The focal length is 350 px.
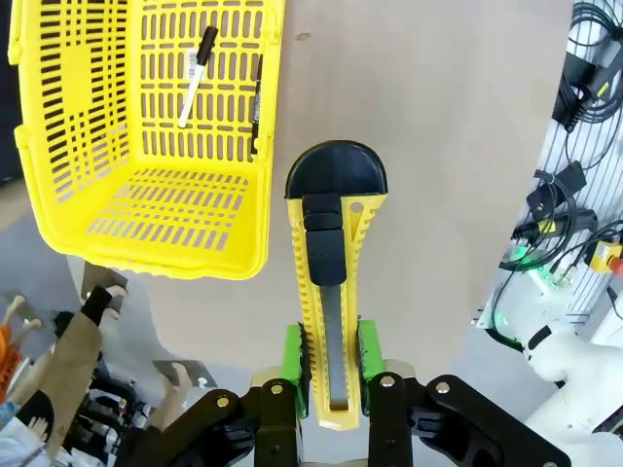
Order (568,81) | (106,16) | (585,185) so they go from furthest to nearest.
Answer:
1. (585,185)
2. (568,81)
3. (106,16)

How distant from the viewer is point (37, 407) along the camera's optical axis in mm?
1039

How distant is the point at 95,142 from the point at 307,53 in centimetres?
27.8

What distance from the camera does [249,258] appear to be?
325 millimetres

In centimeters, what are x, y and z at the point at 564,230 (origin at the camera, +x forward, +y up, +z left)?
(60.5, 1.1, -53.5)

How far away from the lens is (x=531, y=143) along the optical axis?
42.1 centimetres

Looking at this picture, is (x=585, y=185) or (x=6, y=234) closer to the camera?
(x=585, y=185)

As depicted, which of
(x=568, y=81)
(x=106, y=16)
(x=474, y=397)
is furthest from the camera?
(x=568, y=81)

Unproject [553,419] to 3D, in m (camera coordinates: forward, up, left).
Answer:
(0.442, -0.318, -0.420)

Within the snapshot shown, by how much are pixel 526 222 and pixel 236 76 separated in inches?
24.21

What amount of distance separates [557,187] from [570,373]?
1.173 feet

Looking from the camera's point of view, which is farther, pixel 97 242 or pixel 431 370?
pixel 431 370

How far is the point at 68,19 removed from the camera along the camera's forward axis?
251mm

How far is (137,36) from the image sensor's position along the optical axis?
366 mm

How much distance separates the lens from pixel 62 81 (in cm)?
27.8

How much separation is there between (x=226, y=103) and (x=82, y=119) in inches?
7.07

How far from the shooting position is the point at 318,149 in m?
0.113

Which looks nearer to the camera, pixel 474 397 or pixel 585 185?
pixel 474 397

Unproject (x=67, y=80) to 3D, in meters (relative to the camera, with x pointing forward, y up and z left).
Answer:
(0.285, 0.164, 0.256)

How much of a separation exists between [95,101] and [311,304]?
15.13 inches

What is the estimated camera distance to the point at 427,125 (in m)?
0.423

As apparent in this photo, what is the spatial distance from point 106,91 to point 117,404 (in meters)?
2.659

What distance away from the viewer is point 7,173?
0.428m
